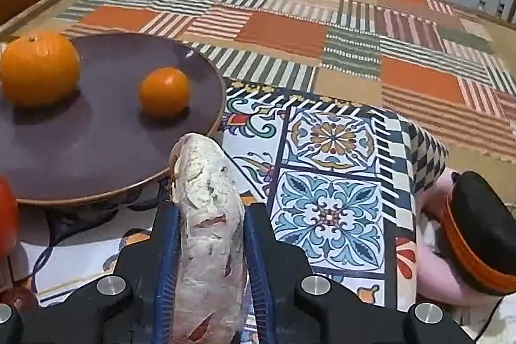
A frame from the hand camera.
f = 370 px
Compared with 7 cm, is the small orange at pixel (166, 91) narrower? Return a boolean.
True
Toward the small orange at pixel (166, 91) in the image: is the brown plate at pixel (89, 147) moved up or down?
Up.
Left or right: in which direction does the brown plate at pixel (89, 147) need to move to be horizontally centred, with the camera kept still?
Right.
